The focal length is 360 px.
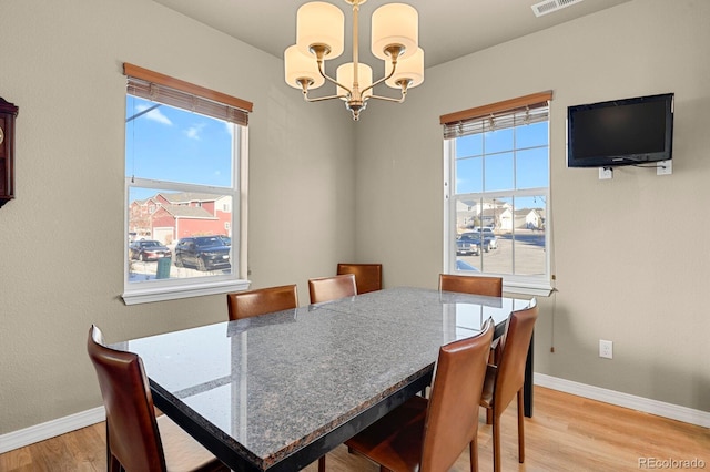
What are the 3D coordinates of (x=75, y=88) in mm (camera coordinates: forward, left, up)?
(2182, 1677, 890)

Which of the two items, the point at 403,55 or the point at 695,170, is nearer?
the point at 403,55

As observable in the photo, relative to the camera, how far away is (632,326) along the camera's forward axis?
246 centimetres

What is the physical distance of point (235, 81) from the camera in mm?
2959

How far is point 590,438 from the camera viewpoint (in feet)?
6.83

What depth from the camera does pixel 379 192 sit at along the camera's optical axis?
3.84 m

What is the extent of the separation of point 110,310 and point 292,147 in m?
1.96

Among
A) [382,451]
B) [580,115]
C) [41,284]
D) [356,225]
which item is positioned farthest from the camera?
[356,225]

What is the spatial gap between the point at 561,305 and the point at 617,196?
867 millimetres

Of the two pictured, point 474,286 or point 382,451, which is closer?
point 382,451

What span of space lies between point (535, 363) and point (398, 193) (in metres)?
1.93

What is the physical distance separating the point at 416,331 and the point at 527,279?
1.82 m

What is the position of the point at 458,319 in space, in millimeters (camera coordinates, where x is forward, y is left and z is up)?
(1756, -502, -405)

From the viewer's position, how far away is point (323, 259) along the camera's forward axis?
3.73m

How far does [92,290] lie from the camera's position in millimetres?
2250

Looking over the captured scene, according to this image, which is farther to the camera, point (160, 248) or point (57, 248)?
point (160, 248)

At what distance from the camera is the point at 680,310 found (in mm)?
2311

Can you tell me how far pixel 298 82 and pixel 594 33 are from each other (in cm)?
221

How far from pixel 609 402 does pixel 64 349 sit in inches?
139

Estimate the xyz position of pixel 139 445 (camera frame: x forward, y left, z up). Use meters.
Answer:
(0.92, 0.55, -0.53)

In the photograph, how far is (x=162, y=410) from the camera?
1040 millimetres

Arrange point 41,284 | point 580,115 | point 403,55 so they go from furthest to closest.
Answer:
point 580,115 > point 41,284 > point 403,55

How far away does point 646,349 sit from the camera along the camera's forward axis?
242 cm
